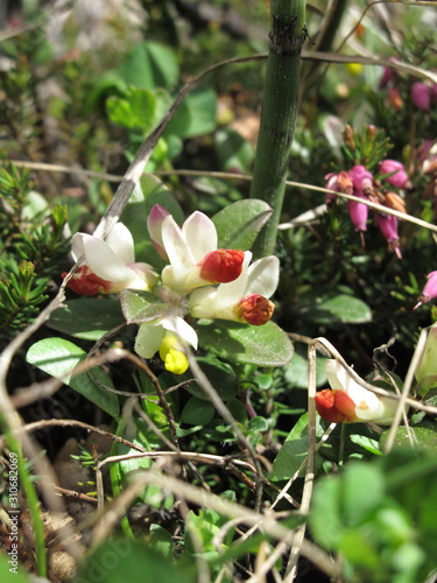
the green leaf @ (245, 342) to the pink blossom cluster @ (371, 194) straight line = 1.3in
width (the pink blossom cluster @ (371, 194)) = 0.4in
